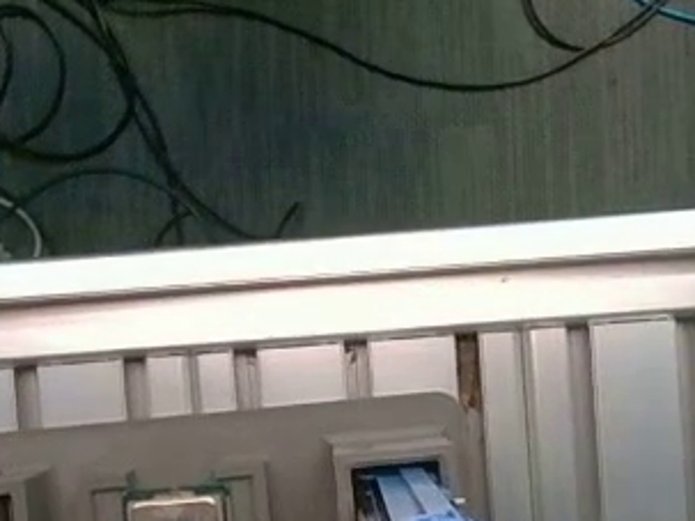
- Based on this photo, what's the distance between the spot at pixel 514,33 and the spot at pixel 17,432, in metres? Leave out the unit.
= 1.01
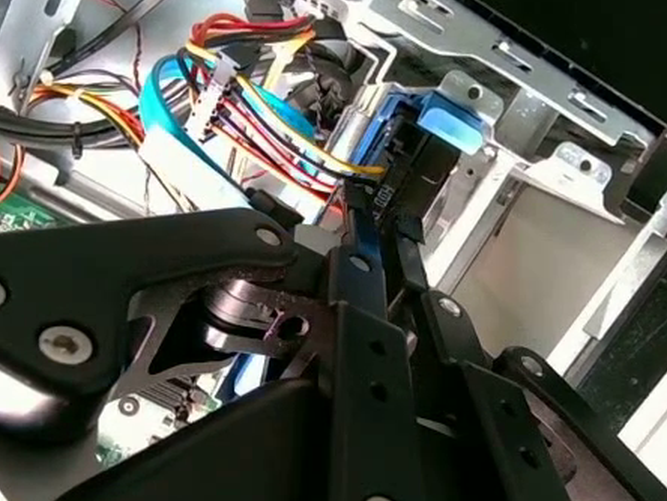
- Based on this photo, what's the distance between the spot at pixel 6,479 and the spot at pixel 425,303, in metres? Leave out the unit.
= 0.08
